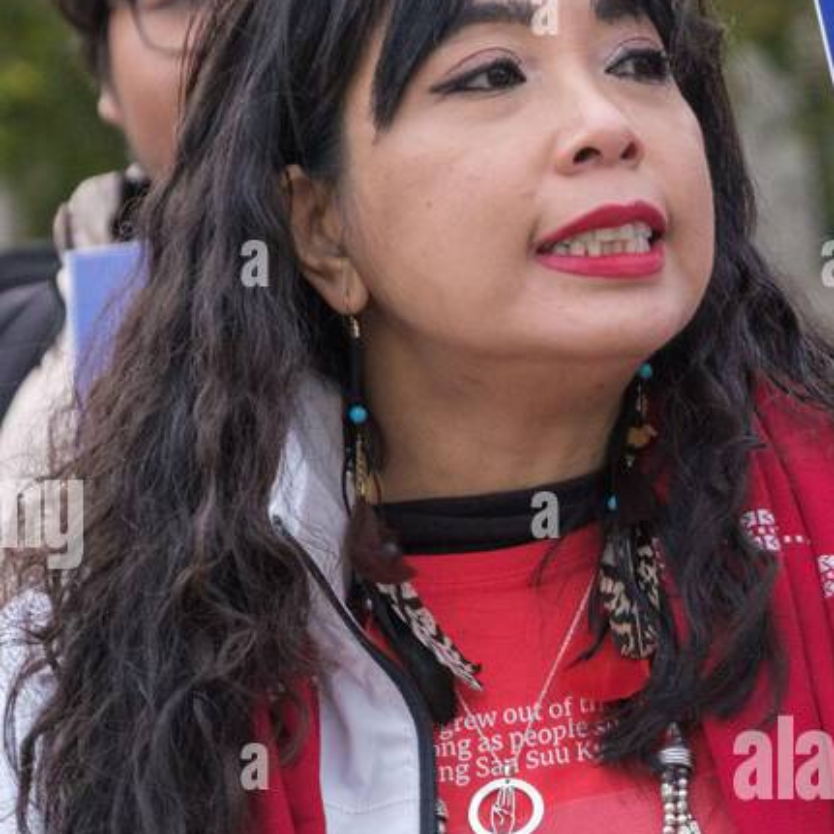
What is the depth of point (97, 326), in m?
3.717
